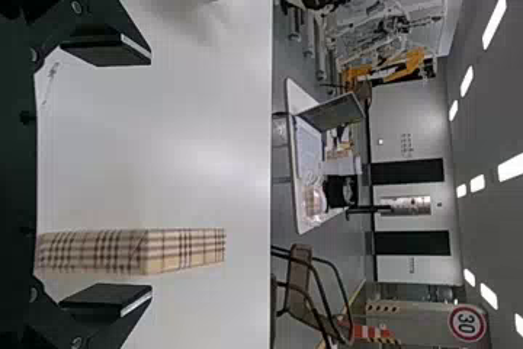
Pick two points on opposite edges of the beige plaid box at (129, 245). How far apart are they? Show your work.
Real span ≈ 2.9 cm
Edge pixels: (129, 230), (130, 273)
Apparent span = √((130 − 129)² + (273 − 230)²) = 43 px
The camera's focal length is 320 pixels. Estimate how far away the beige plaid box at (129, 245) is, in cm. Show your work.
Distance = focal length × real span ÷ apparent span = 320 × 2.9 ÷ 43 = 21.6 cm
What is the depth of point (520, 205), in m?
4.542
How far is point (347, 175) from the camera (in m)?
1.555
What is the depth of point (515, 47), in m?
4.410
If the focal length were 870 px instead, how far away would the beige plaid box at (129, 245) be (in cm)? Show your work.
Distance = focal length × real span ÷ apparent span = 870 × 2.9 ÷ 43 = 58.7 cm
